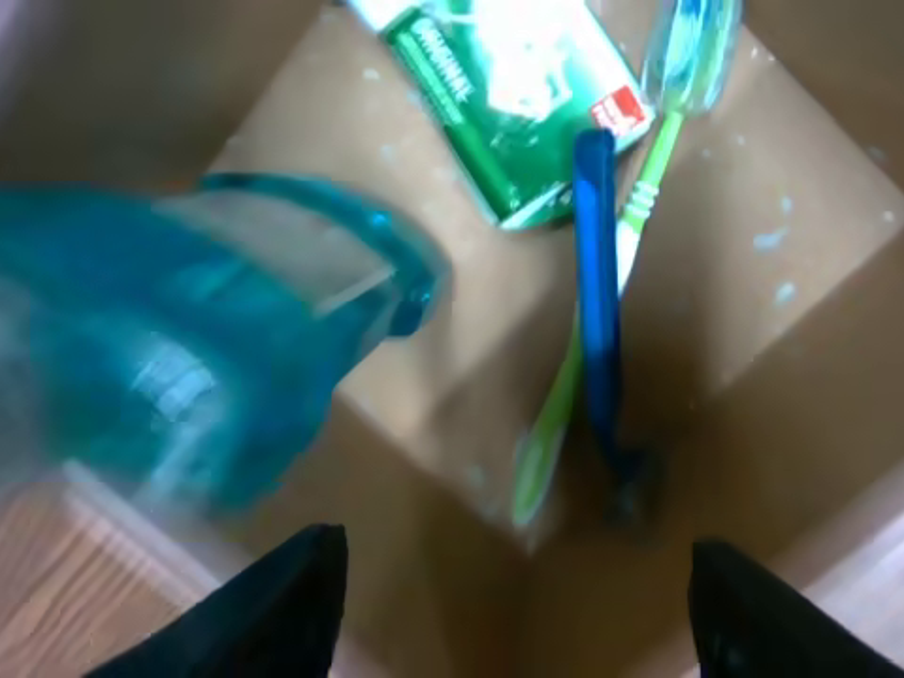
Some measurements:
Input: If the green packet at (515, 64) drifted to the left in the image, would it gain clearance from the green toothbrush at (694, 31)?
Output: Yes.
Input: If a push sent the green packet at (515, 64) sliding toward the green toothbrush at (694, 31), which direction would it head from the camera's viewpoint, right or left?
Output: Right.
